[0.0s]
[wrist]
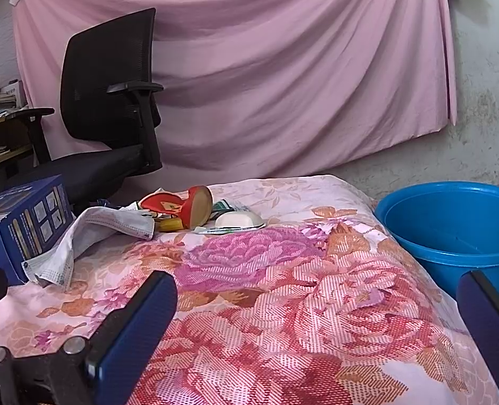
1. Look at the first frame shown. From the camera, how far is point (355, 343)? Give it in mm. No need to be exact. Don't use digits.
One hundred fifty-nine millimetres.
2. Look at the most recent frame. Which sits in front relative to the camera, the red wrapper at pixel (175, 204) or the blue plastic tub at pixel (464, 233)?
The red wrapper.
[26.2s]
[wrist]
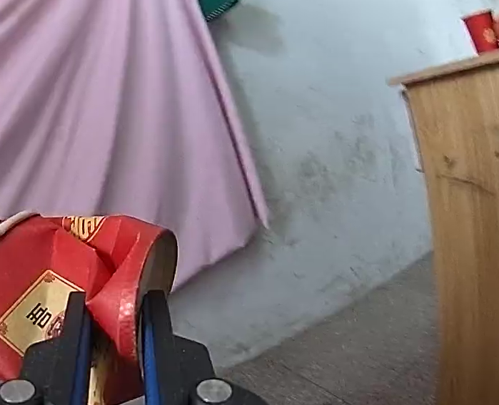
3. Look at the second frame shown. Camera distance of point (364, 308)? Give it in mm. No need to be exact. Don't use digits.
One thousand four hundred fifty-seven millimetres.
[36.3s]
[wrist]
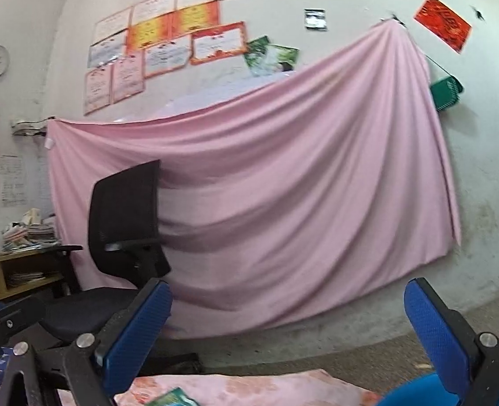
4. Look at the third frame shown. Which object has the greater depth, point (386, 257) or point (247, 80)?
Point (247, 80).
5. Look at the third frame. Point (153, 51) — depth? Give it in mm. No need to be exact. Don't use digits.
One thousand one hundred sixty-three millimetres.
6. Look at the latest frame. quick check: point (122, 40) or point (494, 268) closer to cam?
Point (494, 268).
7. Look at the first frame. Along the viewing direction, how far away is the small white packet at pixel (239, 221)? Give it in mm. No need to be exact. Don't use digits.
Three hundred forty-four millimetres.
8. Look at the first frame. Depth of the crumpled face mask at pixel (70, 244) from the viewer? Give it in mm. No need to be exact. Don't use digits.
Two hundred seventy-one millimetres.
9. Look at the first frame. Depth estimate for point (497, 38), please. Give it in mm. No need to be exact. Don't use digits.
One thousand sixty-six millimetres.
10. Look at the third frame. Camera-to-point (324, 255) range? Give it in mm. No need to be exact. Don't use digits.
Nine hundred eighty-eight millimetres.
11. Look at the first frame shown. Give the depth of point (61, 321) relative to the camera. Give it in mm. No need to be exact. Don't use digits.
Two hundred nine millimetres.
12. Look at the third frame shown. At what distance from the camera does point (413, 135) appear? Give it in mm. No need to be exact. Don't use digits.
Nine hundred thirty-six millimetres.
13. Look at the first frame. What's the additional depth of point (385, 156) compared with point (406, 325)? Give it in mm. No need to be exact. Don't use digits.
One thousand one hundred thirty millimetres.
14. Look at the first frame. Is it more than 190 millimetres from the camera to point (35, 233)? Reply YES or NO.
YES.
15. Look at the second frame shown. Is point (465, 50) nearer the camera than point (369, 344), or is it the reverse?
Point (369, 344).
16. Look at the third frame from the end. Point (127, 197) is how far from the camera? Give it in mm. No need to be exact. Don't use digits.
One thousand two hundred forty-six millimetres.
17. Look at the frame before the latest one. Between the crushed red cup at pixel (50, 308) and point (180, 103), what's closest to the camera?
The crushed red cup at pixel (50, 308).
